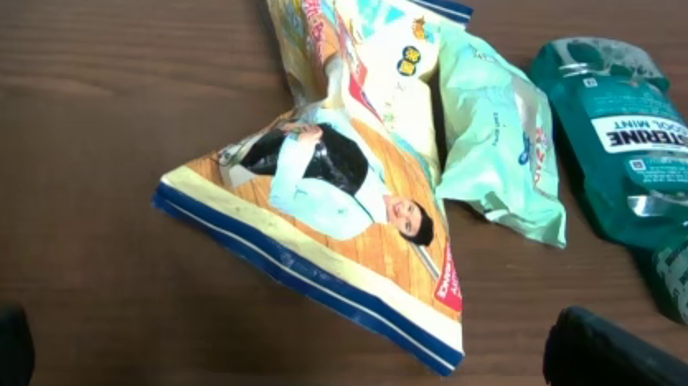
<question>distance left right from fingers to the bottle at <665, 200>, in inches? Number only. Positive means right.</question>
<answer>7</answer>
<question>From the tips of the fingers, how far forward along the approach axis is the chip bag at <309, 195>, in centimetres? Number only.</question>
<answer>10</answer>
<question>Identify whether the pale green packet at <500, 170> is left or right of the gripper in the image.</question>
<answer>right</answer>
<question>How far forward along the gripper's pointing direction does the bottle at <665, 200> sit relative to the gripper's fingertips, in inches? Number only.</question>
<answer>5</answer>
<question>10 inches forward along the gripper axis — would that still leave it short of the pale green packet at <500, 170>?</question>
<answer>no</answer>
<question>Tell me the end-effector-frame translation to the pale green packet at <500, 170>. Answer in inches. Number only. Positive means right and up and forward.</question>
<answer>(4, -2, 6)</answer>
